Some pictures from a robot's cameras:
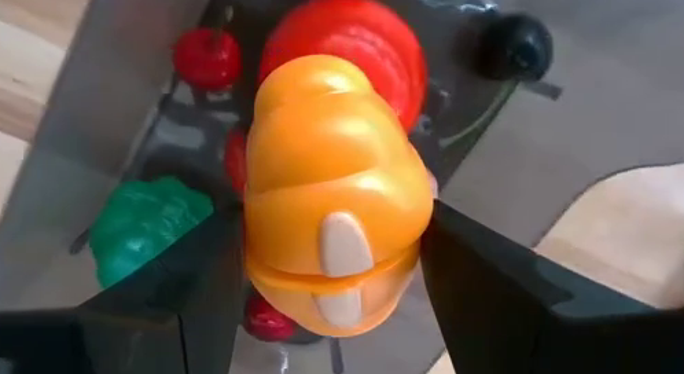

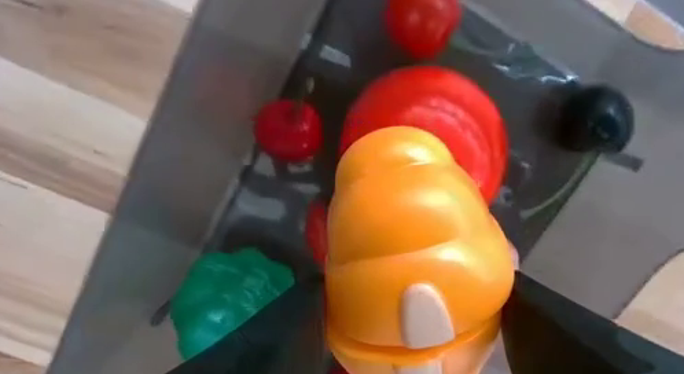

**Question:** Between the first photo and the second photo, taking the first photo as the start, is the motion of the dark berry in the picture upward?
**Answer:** No

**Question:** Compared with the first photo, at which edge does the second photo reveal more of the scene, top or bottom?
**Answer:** Top

